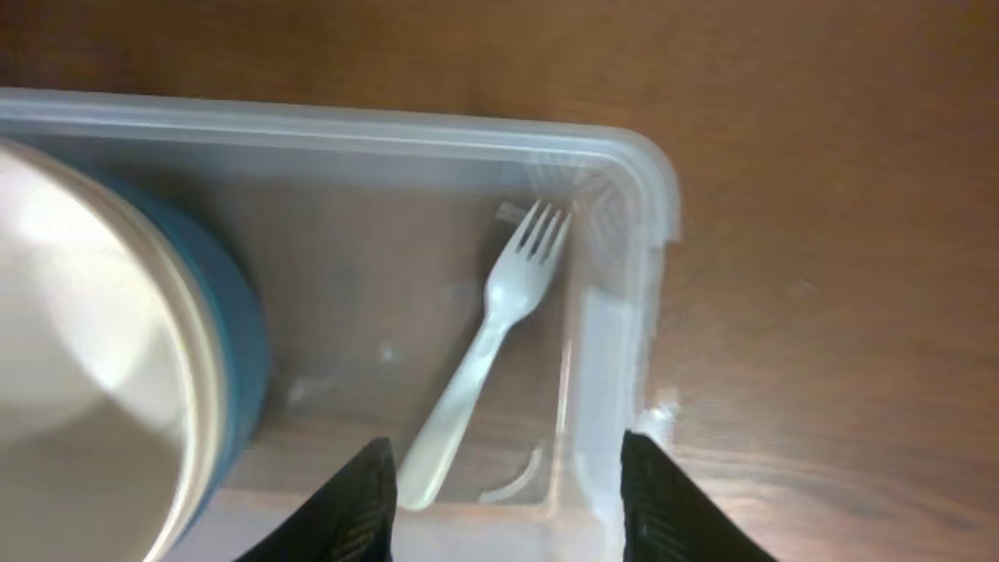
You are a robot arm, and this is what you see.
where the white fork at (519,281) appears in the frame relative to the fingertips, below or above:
Above.
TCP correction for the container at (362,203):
Left by 0.06 metres, then up by 0.01 metres.
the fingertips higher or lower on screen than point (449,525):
Higher.
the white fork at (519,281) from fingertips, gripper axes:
Right by 0.01 metres, then down by 0.03 metres, then forward by 0.14 metres.
